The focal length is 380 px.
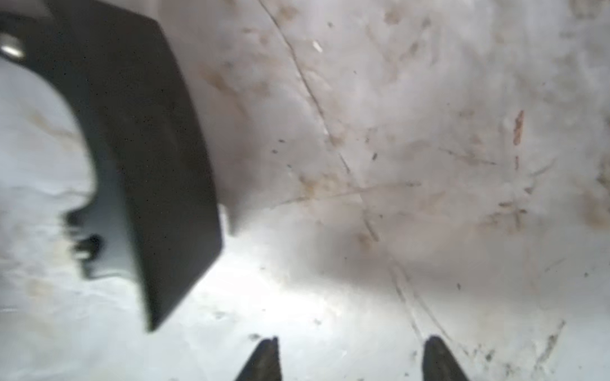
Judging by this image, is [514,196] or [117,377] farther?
[117,377]

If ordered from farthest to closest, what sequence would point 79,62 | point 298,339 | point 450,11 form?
point 298,339 → point 450,11 → point 79,62

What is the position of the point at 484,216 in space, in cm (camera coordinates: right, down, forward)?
(5.5, 0.7, 11.1)

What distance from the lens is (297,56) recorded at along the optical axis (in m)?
0.107

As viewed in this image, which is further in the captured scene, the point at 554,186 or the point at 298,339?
the point at 298,339

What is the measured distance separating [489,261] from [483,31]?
0.212 ft

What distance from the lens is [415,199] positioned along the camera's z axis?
0.369 feet

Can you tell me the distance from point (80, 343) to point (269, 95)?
0.102 meters

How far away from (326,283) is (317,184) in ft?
0.100

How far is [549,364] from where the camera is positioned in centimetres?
12.0

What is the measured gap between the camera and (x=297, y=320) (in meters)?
0.129

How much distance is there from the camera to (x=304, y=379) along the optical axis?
13.5 centimetres

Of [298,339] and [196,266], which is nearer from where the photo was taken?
[196,266]

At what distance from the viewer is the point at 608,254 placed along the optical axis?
108 millimetres

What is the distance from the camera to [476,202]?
11.0 centimetres

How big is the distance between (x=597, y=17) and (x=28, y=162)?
172mm

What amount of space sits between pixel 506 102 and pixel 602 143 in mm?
31

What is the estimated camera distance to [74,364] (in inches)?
5.73

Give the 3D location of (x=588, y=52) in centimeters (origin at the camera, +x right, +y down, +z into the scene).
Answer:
(7.9, -3.6, 9.4)

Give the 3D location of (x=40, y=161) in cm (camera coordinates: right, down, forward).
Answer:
(-8.0, -0.9, 12.7)

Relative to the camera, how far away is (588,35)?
0.303ft

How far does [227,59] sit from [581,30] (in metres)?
0.100

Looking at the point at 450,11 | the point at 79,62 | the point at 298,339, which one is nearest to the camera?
the point at 79,62
